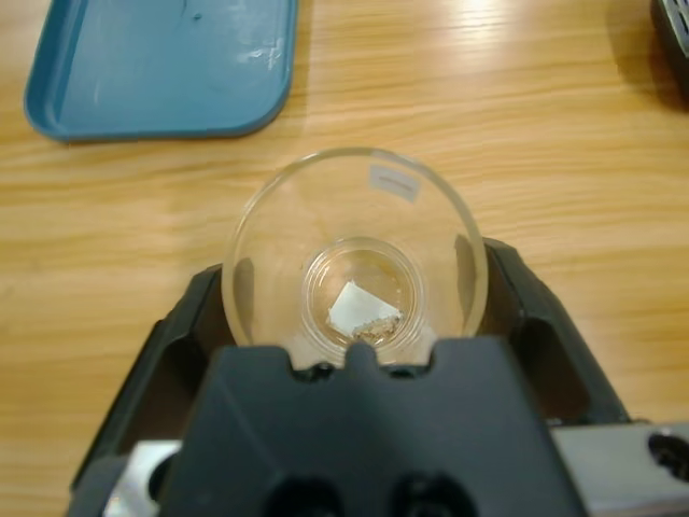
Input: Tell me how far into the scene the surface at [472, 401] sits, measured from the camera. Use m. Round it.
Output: 0.05 metres.
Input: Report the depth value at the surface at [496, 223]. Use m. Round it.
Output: 0.17 metres.
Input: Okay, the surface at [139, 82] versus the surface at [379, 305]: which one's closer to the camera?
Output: The surface at [379, 305].
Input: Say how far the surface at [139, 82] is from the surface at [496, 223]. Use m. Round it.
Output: 0.23 metres.
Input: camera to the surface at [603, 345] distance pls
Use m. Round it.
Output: 0.16 metres.
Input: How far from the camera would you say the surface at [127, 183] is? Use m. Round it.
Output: 0.19 metres.
